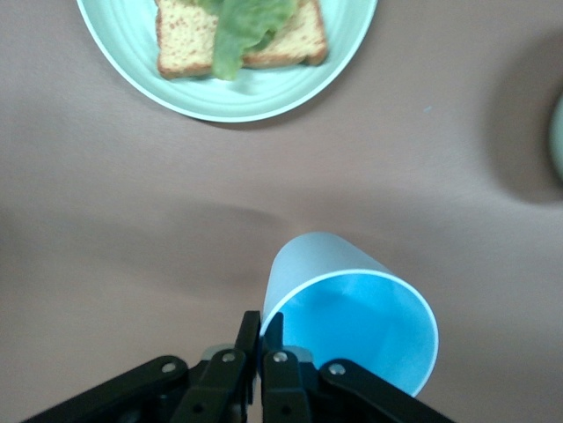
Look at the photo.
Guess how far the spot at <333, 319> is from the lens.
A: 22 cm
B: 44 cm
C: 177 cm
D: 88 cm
A: 22 cm

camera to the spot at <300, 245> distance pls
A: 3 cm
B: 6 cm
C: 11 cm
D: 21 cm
D: 21 cm

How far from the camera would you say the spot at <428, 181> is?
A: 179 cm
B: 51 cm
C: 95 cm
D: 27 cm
D: 27 cm

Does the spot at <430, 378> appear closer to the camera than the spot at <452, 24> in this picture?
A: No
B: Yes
A: No

